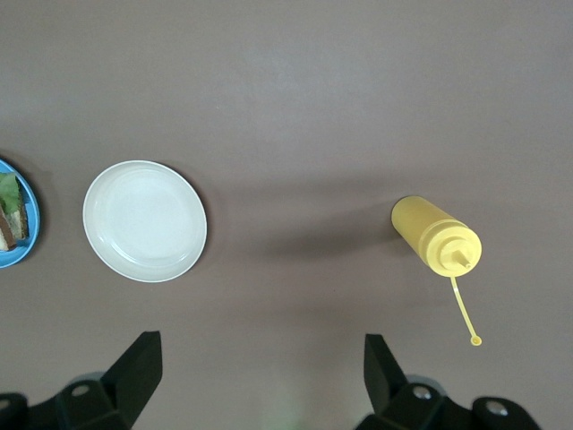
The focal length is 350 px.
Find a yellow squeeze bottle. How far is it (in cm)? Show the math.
Pixel: (433, 235)
Edges: (438, 273), (481, 244)
Apparent span = √((481 − 438)² + (273 − 244)²) = 52 px
Physical span ≈ 5.7 cm
Depth = focal length × physical span / apparent span = 350 × 5.7 / 52 = 38.4 cm
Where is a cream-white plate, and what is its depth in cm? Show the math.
Pixel: (144, 220)
Edges: (82, 221), (206, 221)
Apparent span = 206 − 82 = 124 px
Physical span ≈ 19.8 cm
Depth = focal length × physical span / apparent span = 350 × 19.8 / 124 = 55.9 cm
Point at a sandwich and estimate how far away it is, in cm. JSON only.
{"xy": [12, 210], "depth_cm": 54.9}
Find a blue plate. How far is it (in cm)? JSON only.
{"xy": [26, 235], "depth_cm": 56.6}
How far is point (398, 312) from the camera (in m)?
0.587
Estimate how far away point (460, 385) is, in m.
0.617
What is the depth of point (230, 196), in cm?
55.0
